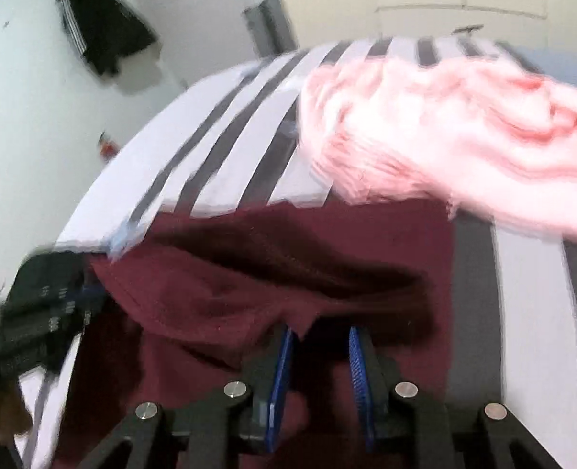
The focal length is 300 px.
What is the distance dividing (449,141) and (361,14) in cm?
120.3

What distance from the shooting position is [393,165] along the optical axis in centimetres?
23.1

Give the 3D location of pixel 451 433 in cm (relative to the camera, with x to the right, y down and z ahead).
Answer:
(4.0, 4.9, 5.3)

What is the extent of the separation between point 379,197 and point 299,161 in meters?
0.12

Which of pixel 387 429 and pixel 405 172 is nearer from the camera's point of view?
pixel 387 429

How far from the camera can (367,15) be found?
99.6cm

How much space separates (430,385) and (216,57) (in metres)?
2.34

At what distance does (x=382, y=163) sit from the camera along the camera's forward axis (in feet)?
0.78

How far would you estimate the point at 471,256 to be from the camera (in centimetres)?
17.6

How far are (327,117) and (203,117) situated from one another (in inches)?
13.47

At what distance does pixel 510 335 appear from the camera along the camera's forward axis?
13.2 centimetres

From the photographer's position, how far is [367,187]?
0.24 m

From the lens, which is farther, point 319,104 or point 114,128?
point 114,128

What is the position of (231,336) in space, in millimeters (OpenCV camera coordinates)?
(-30, 51, 142)

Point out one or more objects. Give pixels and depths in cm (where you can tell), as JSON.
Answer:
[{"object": "hanging black jacket", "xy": [104, 30]}, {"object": "maroon garment", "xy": [234, 288], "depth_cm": 16.1}]

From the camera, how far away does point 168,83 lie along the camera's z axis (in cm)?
209.8

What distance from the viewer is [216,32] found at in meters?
1.72

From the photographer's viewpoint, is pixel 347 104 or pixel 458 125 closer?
pixel 458 125
